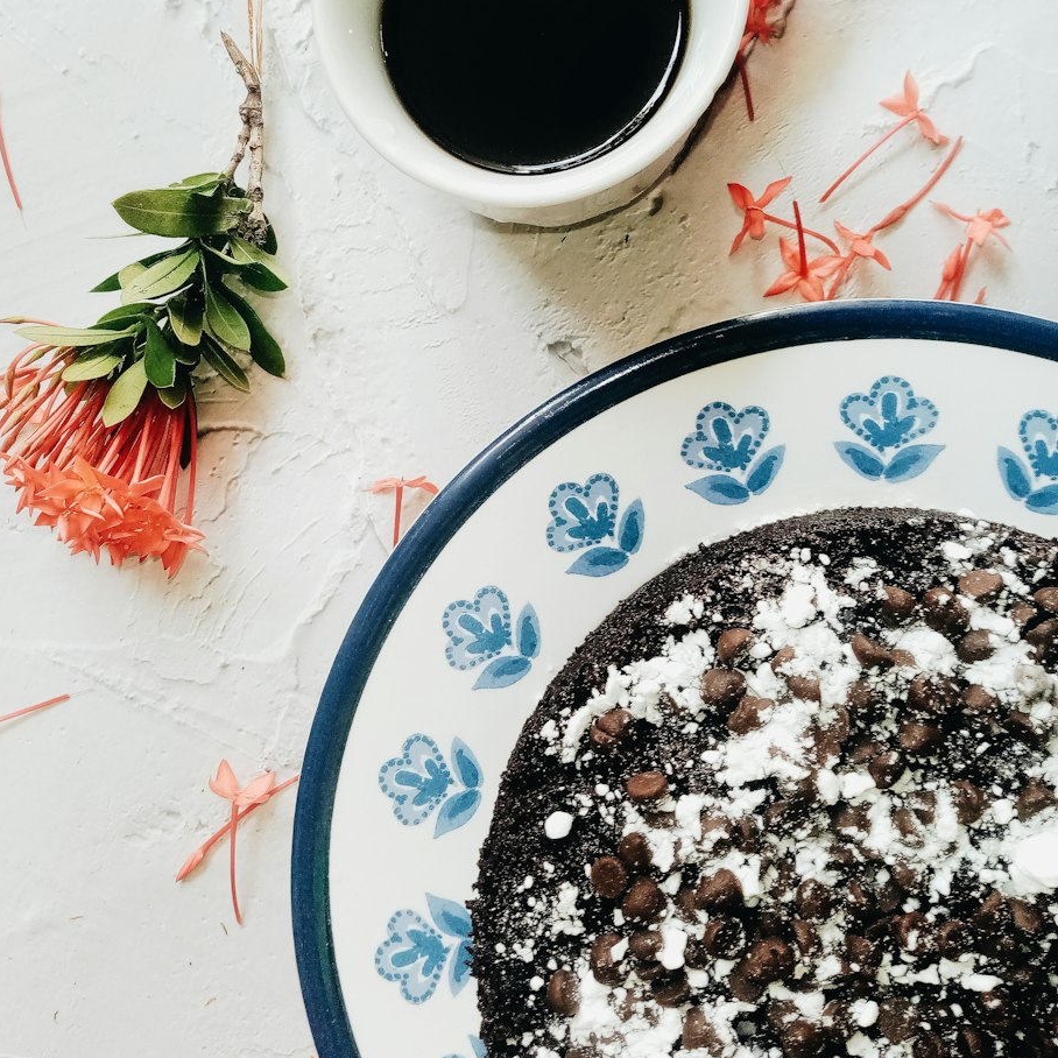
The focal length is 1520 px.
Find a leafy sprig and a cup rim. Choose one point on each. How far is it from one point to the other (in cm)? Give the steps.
Leafy sprig: pixel (184, 284), depth ≈ 32.3 cm
Cup rim: pixel (606, 163), depth ≈ 28.8 cm
Difference in the image plane ≈ 8.9 cm
Depth difference = 32.3 − 28.8 = 3.5 cm
Straight-line distance = √(difference in the image plane² + depth difference²) = √(8.9² + 3.5²) = 9.6 cm
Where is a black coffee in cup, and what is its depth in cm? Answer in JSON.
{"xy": [534, 18], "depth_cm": 30.5}
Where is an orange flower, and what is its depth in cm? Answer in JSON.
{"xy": [92, 462], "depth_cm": 32.8}
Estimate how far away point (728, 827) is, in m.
0.27
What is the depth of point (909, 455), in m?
0.29
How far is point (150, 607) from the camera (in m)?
0.34
